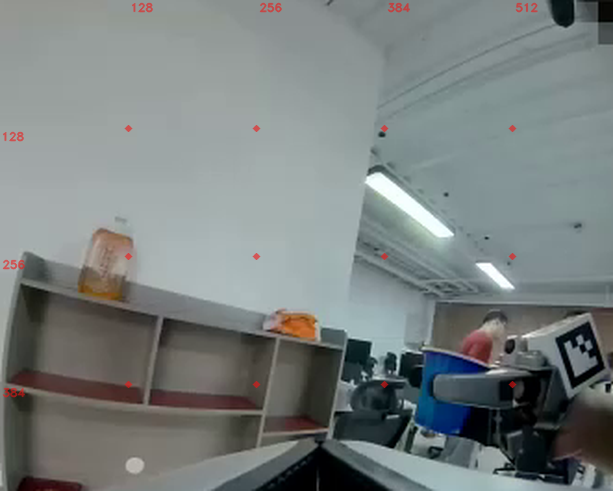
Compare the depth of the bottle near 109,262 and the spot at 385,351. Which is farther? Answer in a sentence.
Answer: Looking at the bottle near 109,262 and the spot at 385,351, the one further back is the spot at 385,351.
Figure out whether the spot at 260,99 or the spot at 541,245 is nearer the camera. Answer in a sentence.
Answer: Looking at the spot at 541,245 and the spot at 260,99, what sits nearer the lens is the spot at 260,99.
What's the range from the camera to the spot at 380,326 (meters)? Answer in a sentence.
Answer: From the look of it, the spot at 380,326 is 4.37 m from the camera.
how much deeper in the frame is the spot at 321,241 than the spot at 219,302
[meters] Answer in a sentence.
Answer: The depth offset of the spot at 321,241 relative to the spot at 219,302 is 0.26 m.
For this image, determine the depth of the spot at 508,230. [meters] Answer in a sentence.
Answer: From the lens, the spot at 508,230 is about 2.91 m away.
